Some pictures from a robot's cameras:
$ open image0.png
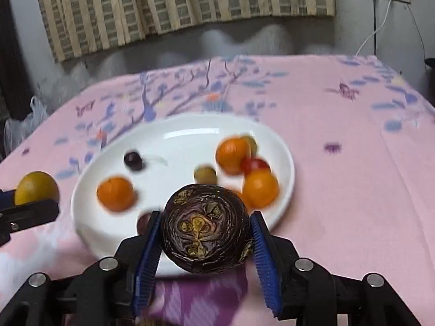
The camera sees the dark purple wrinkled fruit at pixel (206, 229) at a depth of 103 mm.
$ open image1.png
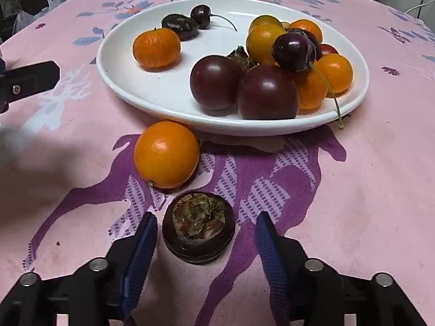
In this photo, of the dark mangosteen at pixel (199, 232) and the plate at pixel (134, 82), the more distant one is the plate.
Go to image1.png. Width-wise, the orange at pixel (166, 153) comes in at 37 mm.
